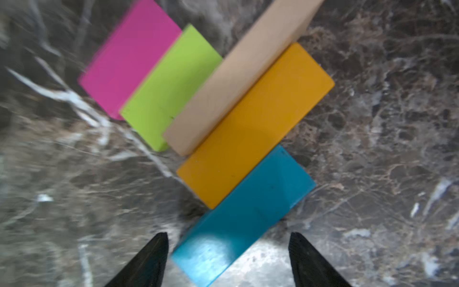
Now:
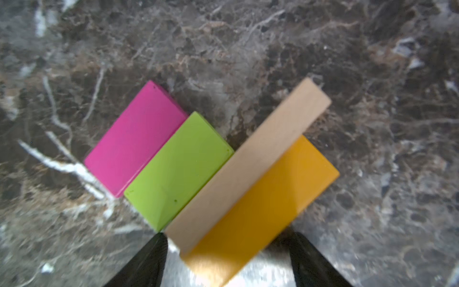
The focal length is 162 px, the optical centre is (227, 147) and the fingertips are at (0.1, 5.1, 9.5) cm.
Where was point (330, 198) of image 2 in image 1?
[321, 119]
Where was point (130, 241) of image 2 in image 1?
[125, 168]
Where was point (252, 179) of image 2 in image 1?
[248, 75]
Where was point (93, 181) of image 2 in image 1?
[88, 108]
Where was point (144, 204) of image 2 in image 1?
[140, 122]
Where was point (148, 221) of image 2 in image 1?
[144, 143]
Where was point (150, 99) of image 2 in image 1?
[145, 14]
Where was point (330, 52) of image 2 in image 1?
out of view
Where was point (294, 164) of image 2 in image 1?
[290, 71]
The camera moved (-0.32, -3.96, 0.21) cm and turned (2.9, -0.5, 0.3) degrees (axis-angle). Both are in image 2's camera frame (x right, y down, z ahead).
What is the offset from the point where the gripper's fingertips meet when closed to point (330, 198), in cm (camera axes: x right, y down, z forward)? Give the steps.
Match in image 1: (321, 119)
Lens distortion: small
Corrected for the turn = (321, 119) rotated by (-2.9, 0.5, -0.3) degrees = (322, 127)
Disparity in y = 127 - 198 = -71 px
Pixels from centre = 127 - 147 = -20 px
Depth = (focal length * move down - pixels from centre * move ahead) / disparity = (162 * (-3.96) - (-20) * 0.21) / (-71) = (-641.52 - (-4.2)) / (-71) = -637.32 / (-71) = 9.0 cm
Right of the camera = (x - centre x) * depth / focal length = (330 - 227) * 9.0 / 162 = 5.7 cm
Down from the camera = (y - centre y) * depth / focal length = (198 - 147) * 9.0 / 162 = 2.8 cm
From the fingertips = (right, down, depth) - fingertips = (5.7, 2.8, 9.0) - (0.1, 5.1, 9.5) = (5.6, -2.3, -0.5) cm
Between the fingers? no
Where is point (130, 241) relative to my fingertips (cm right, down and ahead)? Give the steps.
Match in image 1: (125, 168)
Lens distortion: small
Corrected for the turn = (125, 168) rotated by (-2.9, 0.5, -0.3) degrees = (126, 177)
Disparity in y = 177 - 241 = -64 px
Pixels from centre = 177 - 147 = 30 px
Depth = (focal length * move down - pixels from centre * move ahead) / disparity = (162 * (-3.96) - 30 * 0.21) / (-64) = (-641.52 - 6.3) / (-64) = -647.82 / (-64) = 10.1 cm
Right of the camera: about -6.1 cm
Down from the camera: about 5.5 cm
From the fingertips = (right, down, depth) - fingertips = (-6.1, 5.5, 10.1) - (0.1, 5.1, 9.5) = (-6.2, 0.4, 0.6) cm
Between the fingers? no
